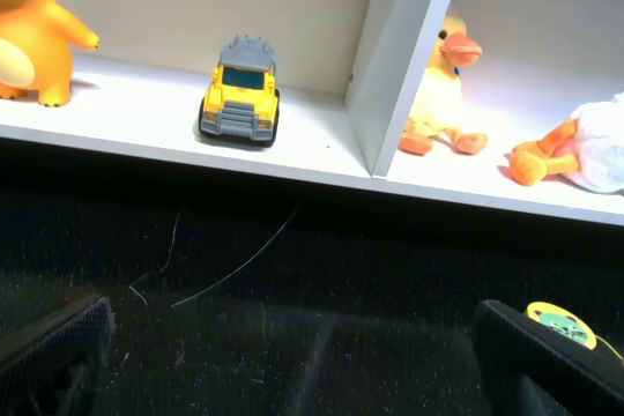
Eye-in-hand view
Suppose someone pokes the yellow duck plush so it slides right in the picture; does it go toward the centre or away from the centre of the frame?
Away from the centre.
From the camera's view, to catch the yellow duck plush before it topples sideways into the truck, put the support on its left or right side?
Left.
